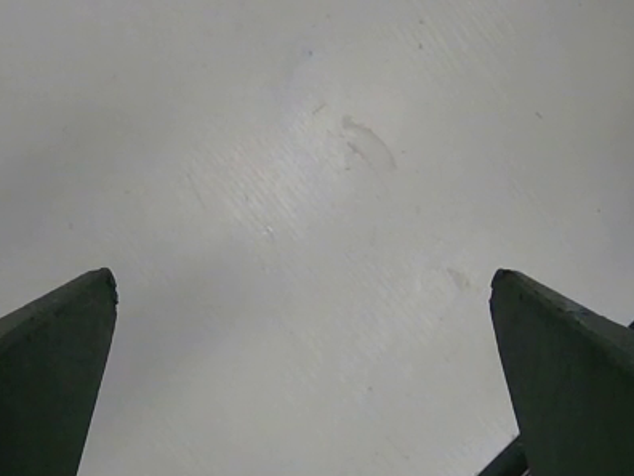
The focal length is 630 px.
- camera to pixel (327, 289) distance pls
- 41.5cm
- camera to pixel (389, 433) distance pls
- 43.0cm
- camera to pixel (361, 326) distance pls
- 42.1cm
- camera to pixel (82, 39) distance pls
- 37.0cm
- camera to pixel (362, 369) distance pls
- 42.3cm
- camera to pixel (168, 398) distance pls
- 39.2cm
